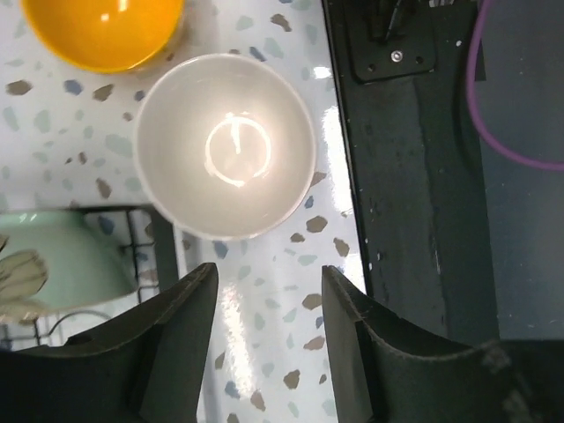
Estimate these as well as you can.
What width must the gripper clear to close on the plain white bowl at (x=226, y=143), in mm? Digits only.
115
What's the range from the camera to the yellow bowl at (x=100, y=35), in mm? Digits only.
261
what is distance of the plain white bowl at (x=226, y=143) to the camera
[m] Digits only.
0.280
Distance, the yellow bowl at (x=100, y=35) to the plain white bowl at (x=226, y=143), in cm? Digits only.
12.4
